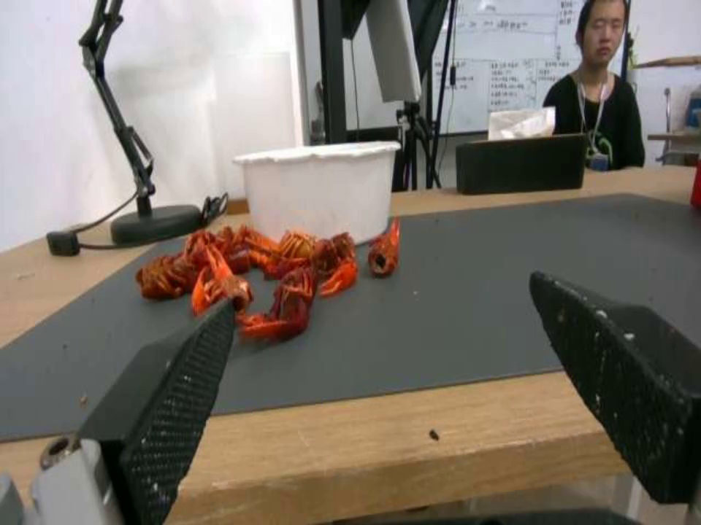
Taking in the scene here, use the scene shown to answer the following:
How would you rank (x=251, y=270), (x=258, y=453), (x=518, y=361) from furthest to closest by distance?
(x=251, y=270) → (x=518, y=361) → (x=258, y=453)

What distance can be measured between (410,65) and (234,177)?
2.465 feet

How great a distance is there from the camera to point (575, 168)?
0.665 meters

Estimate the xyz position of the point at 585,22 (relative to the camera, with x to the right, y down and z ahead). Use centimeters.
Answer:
(113.9, -88.2, 169.7)

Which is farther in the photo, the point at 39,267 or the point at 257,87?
the point at 257,87

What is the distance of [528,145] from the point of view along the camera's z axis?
26.23 inches

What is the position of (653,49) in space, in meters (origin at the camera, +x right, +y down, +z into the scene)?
(2.143, -1.149, 2.486)

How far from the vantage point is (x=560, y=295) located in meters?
0.104

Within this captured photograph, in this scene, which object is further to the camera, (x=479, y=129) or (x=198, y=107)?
(x=479, y=129)

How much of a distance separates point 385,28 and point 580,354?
54.94 inches

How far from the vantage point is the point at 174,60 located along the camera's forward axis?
70.7 centimetres

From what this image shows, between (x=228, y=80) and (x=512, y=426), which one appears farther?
(x=228, y=80)

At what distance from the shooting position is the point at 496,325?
0.250m

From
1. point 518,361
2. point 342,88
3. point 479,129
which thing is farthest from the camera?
point 479,129

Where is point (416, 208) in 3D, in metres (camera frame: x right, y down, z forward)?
(0.118, -0.076, 0.623)

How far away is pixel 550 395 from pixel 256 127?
652 millimetres

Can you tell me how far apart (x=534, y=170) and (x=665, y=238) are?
0.312 m

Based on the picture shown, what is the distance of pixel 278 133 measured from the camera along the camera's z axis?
71.3cm

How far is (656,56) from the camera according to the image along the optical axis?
8.183 feet

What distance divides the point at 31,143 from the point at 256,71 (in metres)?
0.472

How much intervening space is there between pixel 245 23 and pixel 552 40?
8.345 feet

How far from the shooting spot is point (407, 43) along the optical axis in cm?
118.5

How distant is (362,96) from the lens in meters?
2.594
